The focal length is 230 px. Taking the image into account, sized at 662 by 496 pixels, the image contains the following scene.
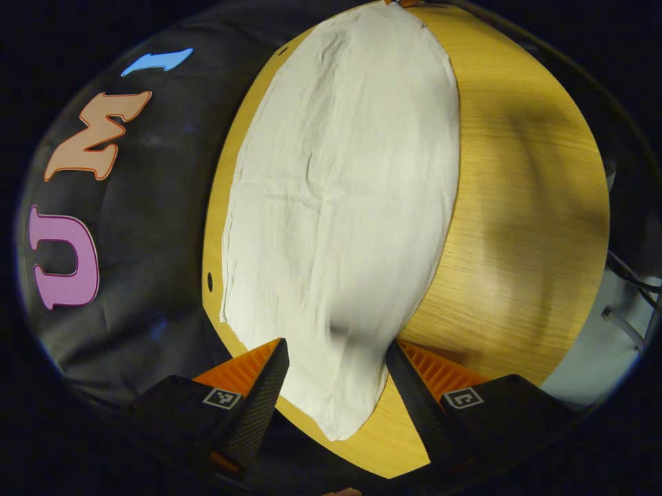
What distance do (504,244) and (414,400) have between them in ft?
0.329

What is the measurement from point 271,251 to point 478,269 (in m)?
0.202

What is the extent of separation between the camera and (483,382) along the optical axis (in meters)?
0.065

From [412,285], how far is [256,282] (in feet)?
0.669

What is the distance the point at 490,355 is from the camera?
0.089m

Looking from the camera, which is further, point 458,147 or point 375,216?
point 375,216

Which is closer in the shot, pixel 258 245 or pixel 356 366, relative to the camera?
pixel 356 366

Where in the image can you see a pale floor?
(590, 358)

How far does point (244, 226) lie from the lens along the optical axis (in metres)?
0.298

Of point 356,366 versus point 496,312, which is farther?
point 356,366

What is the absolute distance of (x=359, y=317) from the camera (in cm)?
15.3

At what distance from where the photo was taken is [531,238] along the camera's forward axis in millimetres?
78

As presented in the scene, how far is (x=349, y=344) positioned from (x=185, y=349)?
2.116 feet

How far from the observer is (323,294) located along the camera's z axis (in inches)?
6.98

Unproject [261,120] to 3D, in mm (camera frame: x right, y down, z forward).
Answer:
(-121, -245, 304)

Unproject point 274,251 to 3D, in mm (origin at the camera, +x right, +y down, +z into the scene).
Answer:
(-61, 4, 234)

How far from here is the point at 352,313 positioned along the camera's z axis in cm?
15.7

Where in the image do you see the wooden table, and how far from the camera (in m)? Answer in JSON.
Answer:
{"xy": [521, 227], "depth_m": 0.082}

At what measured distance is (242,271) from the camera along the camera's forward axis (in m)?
0.303
